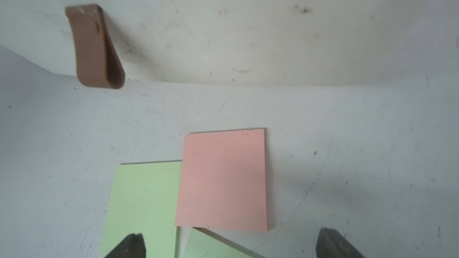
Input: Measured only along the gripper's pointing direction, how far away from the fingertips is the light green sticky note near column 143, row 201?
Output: 80 mm.
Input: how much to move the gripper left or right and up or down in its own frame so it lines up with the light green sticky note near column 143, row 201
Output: Left: 69 mm, down: 64 mm.
